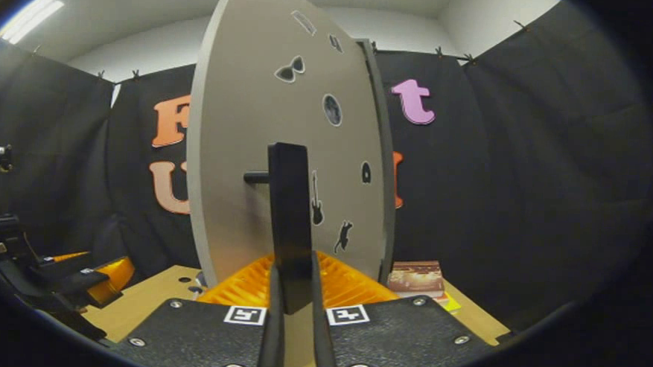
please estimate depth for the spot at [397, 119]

38 in

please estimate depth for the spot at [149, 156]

30 in

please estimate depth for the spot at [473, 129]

40 in

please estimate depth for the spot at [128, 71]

50 in

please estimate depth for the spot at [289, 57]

7 in

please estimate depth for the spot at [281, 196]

5 in

